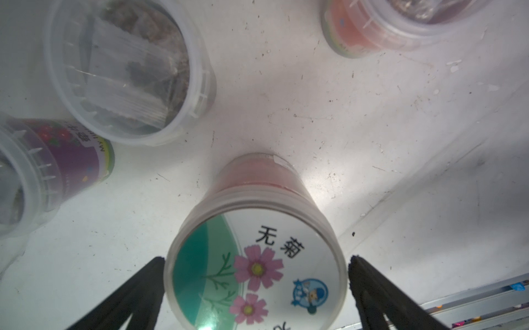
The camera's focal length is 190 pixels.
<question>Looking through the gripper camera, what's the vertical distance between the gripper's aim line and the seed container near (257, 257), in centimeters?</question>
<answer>1.8 cm up</answer>
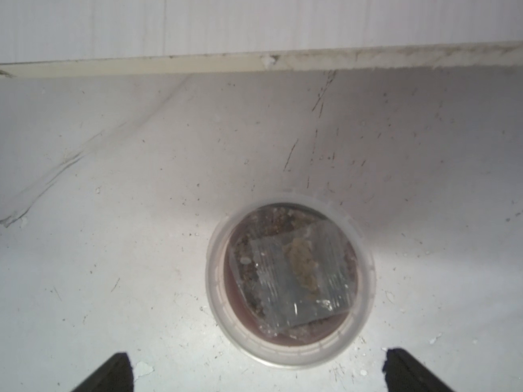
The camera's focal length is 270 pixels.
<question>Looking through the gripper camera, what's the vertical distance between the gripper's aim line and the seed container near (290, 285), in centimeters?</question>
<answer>1.2 cm up</answer>
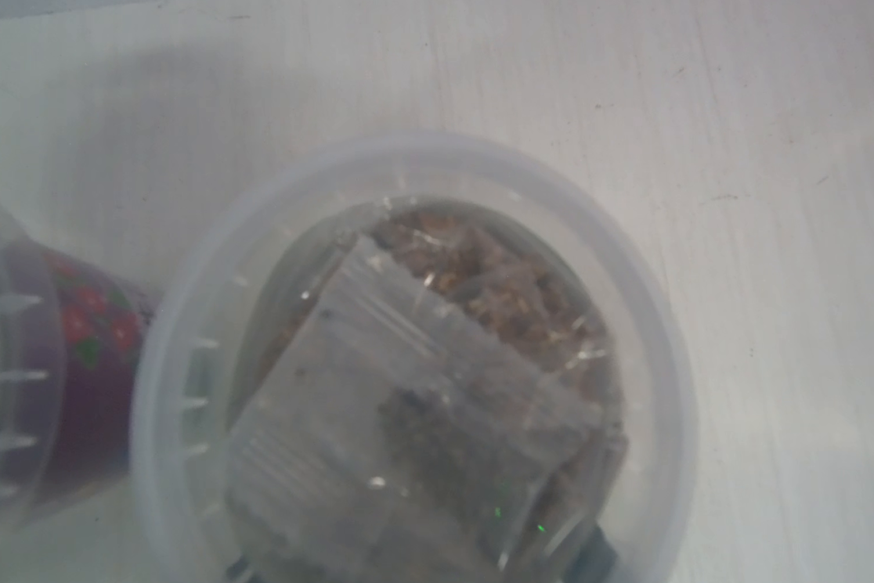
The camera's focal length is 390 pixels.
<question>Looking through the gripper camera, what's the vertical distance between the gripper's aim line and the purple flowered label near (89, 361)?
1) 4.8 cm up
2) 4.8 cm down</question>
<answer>1)</answer>
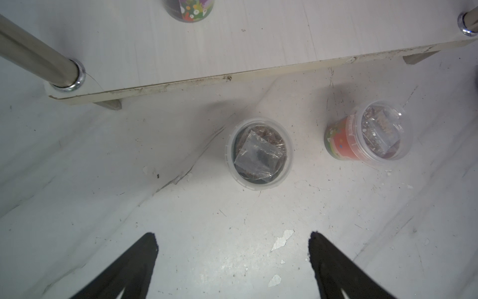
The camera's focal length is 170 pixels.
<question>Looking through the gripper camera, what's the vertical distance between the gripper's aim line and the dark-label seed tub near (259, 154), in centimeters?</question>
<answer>0.5 cm up</answer>
